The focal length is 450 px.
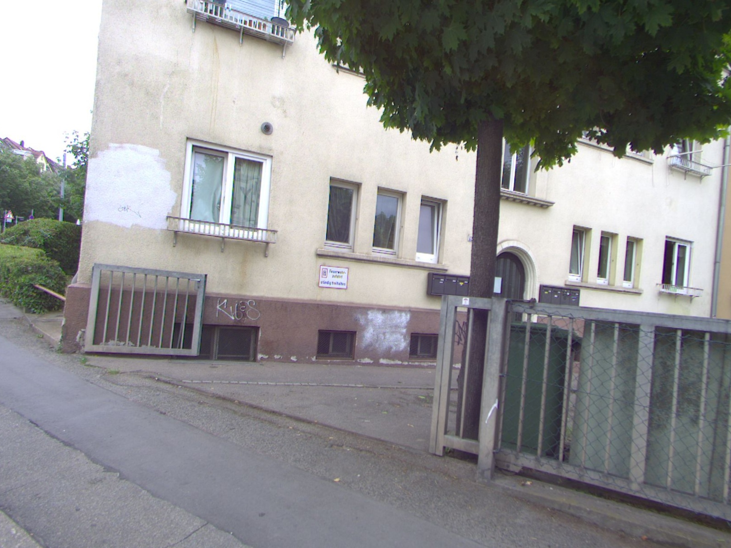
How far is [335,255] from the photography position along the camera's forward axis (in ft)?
24.0

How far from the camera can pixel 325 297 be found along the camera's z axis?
24.0ft

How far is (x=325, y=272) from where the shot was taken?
287 inches

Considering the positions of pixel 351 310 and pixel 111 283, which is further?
pixel 351 310

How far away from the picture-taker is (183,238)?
6.51 metres

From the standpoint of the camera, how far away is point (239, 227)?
22.8ft

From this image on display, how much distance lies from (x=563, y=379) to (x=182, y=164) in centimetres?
563

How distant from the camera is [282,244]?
23.1ft

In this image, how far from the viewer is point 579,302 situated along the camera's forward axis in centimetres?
933

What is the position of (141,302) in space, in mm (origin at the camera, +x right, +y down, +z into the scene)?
(-3017, 367, 6190)

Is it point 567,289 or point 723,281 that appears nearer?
point 567,289

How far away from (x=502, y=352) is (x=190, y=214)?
17.1 ft

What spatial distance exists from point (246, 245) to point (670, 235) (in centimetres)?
1000

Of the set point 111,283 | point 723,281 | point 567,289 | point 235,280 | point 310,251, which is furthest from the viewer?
point 723,281

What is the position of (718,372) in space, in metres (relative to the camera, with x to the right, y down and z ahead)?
(2.14, 0.57, 2.64)

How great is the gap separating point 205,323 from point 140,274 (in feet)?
3.44

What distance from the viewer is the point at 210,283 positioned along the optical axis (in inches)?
261

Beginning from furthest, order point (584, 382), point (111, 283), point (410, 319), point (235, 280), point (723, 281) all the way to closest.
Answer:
point (723, 281) → point (410, 319) → point (235, 280) → point (111, 283) → point (584, 382)

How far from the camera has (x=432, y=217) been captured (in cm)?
862

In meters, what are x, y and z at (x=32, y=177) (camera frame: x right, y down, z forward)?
(-46.26, -12.81, 64.93)

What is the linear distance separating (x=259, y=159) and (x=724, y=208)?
11.8 m

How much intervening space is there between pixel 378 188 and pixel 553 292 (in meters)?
4.27

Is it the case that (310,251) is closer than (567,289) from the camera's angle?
Yes
